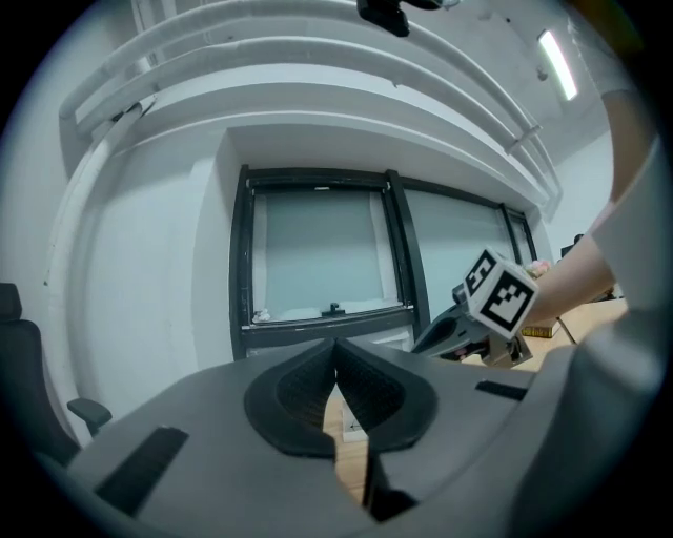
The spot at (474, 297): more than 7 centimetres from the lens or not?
Yes.
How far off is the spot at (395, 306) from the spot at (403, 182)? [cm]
The estimated distance from the spot at (395, 306) to the spot at (403, 182) is 83.5 centimetres.
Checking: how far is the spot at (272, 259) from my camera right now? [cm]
Measured from the camera, the spot at (272, 259) is 77.3 centimetres away.
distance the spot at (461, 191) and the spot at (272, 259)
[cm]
The distance from the spot at (461, 191) to the spot at (272, 259) is 163.9 centimetres.
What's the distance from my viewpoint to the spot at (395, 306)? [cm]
The camera depth at the spot at (395, 306) is 80.1 centimetres.
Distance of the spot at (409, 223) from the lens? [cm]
In this image, the depth of the spot at (409, 223) is roughly 85.4 centimetres.
